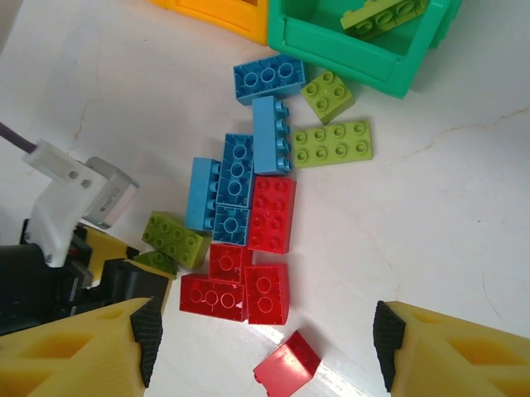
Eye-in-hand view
How far from the camera would you say the lime brick near (166, 235) is? Report lengths in cm. Answer in JSON.

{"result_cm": 30.8}

What is the true length of the lime green lego near (344, 142), not its size in pixels? Report lengths in cm. Answer in JSON.

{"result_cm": 6.3}

How broad is the lime green lego near (344, 142)? Report lengths in cm. Answer in JSON.

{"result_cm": 3.2}

How wide is the lime brick near (166, 235), for grasping purposes? Report lengths in cm. Answer in JSON.

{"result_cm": 3.2}

i need the depth for the lime green lego near (344, 142)
Report lengths in cm. Answer in JSON.

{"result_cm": 26.5}

